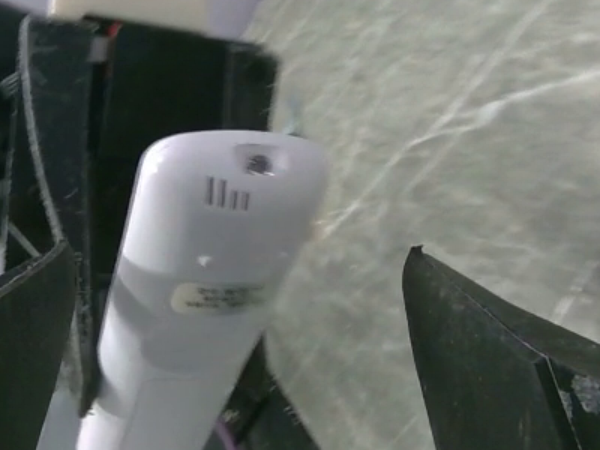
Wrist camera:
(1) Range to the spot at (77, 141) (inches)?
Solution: 7.2 in.
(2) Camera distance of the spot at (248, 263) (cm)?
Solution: Depth: 14.0 cm.
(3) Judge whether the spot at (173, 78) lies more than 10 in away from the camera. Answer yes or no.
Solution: no
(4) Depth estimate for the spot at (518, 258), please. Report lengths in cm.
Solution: 35.0 cm from the camera.
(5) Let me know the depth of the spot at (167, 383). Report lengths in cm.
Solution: 16.5 cm or so.
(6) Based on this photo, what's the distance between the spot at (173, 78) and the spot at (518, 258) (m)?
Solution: approx 0.233 m
